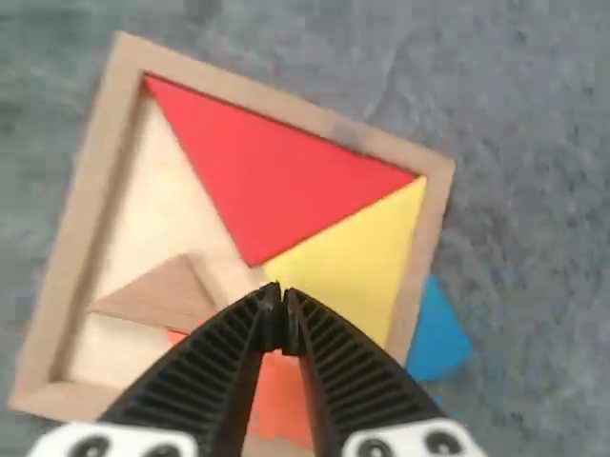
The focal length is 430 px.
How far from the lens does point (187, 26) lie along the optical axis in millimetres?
150

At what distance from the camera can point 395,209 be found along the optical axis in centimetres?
15.3

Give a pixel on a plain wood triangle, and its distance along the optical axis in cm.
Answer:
(162, 293), 14.1 cm

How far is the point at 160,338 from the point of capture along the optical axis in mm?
144

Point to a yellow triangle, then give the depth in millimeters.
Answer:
(357,262), 149 millimeters

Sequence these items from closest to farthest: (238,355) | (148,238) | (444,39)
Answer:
(238,355), (148,238), (444,39)

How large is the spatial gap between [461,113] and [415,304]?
0.076m

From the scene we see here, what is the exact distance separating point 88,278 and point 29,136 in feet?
0.166

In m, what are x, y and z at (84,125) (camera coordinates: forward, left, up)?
(0.143, 0.076, 0.034)

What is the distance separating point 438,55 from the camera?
16.7 cm

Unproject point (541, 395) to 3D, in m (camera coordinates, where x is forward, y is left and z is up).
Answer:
(0.170, -0.090, -0.066)

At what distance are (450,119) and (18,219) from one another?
0.512ft

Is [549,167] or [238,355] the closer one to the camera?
[238,355]

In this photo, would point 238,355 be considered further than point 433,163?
No

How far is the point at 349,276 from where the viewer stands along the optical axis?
149 mm

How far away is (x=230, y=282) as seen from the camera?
0.149 meters

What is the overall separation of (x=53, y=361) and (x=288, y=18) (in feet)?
0.456

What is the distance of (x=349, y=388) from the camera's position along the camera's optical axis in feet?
0.287

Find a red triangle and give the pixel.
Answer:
[267, 181]

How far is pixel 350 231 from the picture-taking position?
0.490 feet
